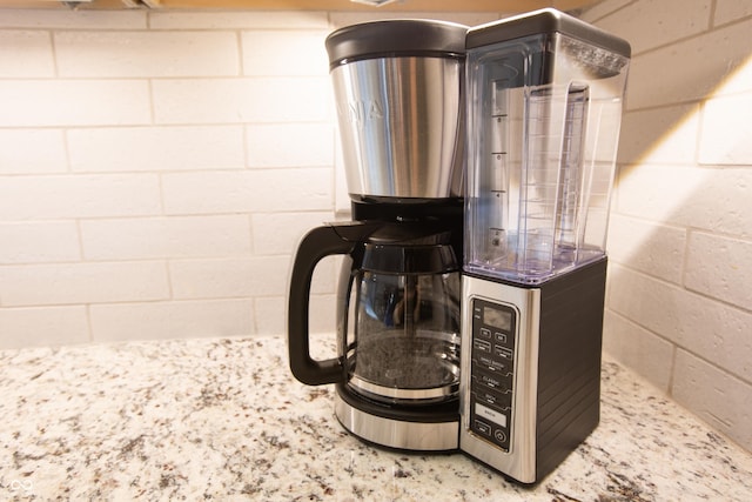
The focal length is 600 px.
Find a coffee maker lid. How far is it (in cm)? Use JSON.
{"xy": [396, 40], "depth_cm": 49.1}
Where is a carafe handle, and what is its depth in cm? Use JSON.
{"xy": [302, 294], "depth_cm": 53.9}
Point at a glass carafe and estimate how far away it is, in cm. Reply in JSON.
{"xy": [384, 312], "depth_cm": 56.5}
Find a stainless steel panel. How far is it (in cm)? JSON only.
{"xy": [521, 380], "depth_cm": 48.7}
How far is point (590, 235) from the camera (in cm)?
56.5
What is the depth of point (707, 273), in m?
0.580
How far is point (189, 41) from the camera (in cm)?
76.2
